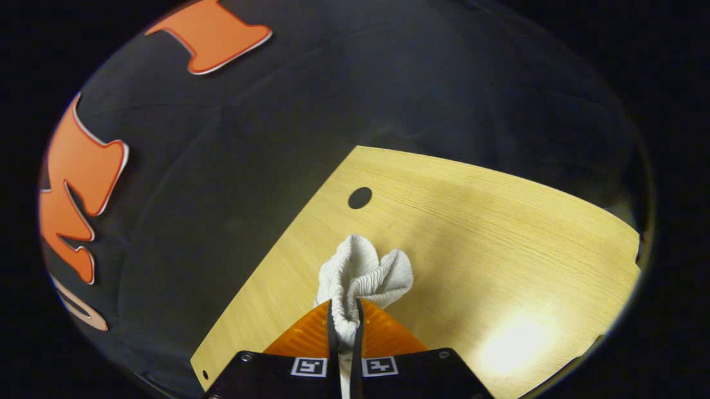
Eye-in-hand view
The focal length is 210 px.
Is the surface at <353, 313> more distant from the camera than 80 millimetres? (Y/N)
Y

I need the actual distance from the surface at <258, 334> to the surface at <235, 144>, not the on-screen one. A rough figure will do. Spell it out.
four hundred fifty-eight millimetres

I'm checking: the surface at <235, 144> further than 700 millimetres from the camera? (Y/N)
N

Depth to the surface at <421, 105>, please. A rough figure will do. Spell it out.
five hundred twenty-six millimetres

More than 72 millimetres between the camera and the surface at <377, 319>? (Y/N)
Y

Quick check: how far is the surface at <377, 319> from the surface at <306, 91>? A rough figure will do. Spell it out.
five hundred eleven millimetres

how far away is the surface at <306, 91> from the camera in this shot
A rough figure will do. Spell it out.
four hundred twenty-three millimetres

